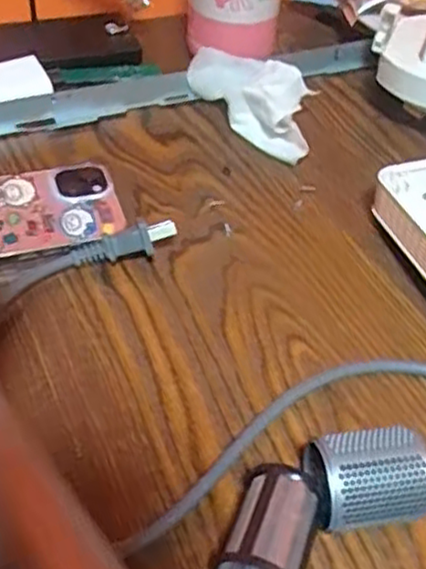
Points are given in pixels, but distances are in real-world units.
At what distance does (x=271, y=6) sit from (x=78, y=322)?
0.274m

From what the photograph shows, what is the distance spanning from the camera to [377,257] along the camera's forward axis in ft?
1.332

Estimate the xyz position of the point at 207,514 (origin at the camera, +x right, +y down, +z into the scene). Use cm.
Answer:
(-0.2, 9.4, 29.7)

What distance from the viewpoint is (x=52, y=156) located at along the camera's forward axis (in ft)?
1.512

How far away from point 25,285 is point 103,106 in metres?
0.156

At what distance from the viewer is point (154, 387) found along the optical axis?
0.340m

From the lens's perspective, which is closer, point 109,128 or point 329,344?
point 329,344

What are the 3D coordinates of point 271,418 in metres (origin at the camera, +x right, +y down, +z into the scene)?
(0.027, 0.061, 0.327)

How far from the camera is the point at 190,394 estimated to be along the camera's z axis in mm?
339

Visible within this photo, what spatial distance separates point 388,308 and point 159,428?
142 mm

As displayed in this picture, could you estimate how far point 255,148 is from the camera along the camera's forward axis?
46.4 cm

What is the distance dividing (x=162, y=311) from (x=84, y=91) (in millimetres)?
182

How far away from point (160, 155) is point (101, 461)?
0.696ft

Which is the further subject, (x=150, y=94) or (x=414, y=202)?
(x=150, y=94)

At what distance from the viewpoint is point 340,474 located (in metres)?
0.277

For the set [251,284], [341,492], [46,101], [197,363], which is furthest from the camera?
[46,101]

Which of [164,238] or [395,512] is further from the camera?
[164,238]

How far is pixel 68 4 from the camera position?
52.0 cm

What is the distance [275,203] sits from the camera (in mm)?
431

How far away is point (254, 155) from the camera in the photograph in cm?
46.2

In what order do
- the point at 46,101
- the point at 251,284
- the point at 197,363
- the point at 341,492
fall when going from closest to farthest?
the point at 341,492 → the point at 197,363 → the point at 251,284 → the point at 46,101

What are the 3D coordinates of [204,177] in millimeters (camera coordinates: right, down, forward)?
(-5, -67, 437)

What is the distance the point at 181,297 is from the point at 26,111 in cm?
17.4
